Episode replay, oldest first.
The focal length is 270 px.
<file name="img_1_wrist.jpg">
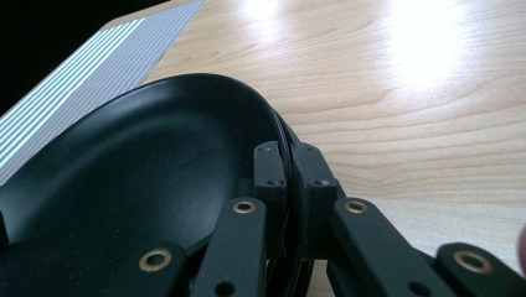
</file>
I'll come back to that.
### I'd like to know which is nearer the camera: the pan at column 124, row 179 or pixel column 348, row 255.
pixel column 348, row 255

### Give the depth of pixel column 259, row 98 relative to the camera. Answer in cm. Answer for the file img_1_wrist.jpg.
15

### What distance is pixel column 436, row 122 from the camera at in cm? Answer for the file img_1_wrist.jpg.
16

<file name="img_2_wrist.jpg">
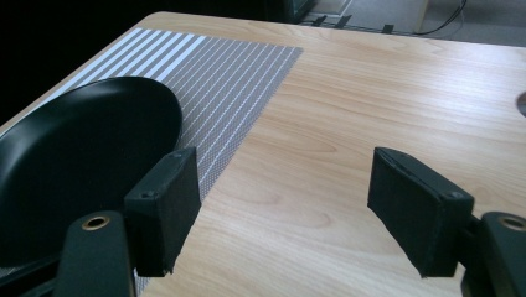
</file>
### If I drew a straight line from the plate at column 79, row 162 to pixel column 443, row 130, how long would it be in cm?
35

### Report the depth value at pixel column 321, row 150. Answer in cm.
23

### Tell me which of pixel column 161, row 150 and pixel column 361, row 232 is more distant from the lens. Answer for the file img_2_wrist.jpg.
pixel column 161, row 150

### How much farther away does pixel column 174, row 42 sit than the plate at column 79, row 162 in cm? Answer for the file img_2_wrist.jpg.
12

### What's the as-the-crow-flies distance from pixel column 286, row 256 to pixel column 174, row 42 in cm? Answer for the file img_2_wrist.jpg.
35

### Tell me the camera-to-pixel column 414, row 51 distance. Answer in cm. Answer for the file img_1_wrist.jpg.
20

